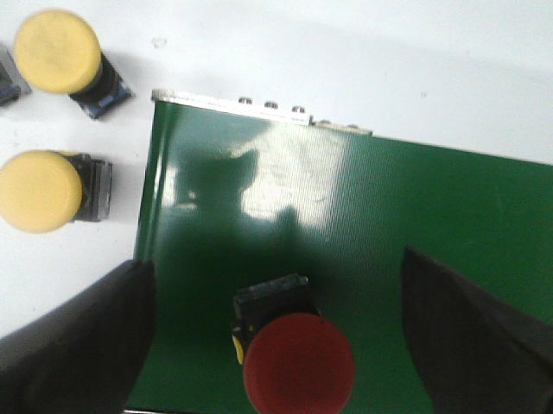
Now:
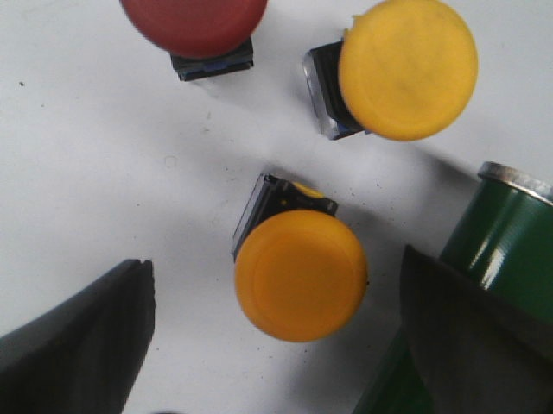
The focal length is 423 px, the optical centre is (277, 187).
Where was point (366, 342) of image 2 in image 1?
hidden
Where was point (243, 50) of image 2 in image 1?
out of view
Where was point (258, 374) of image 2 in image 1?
hidden
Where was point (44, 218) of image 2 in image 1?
out of view
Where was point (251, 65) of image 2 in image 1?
[17, 88]
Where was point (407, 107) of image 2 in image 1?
[57, 71]
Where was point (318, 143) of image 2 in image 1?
[97, 127]
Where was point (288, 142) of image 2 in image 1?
[75, 133]
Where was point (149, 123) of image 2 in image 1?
out of view
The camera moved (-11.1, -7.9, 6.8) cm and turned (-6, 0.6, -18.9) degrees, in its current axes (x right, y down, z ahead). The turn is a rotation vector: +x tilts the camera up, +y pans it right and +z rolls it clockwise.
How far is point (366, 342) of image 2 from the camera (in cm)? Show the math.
In image 1: hidden, so can't triangulate
Depth ~ 20.7 cm
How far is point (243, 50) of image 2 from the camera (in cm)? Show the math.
In image 1: out of view, so can't triangulate
Depth ~ 14.9 cm
